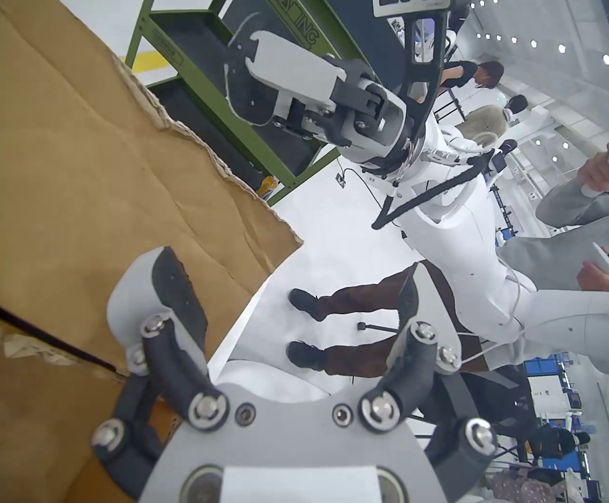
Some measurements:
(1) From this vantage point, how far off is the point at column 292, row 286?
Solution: roughly 131.5 centimetres
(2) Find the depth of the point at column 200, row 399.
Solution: roughly 5.9 centimetres
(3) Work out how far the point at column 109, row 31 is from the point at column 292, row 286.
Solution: roughly 162.0 centimetres
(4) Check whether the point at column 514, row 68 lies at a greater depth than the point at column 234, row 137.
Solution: yes
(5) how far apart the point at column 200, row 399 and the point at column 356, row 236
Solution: roughly 199.0 centimetres
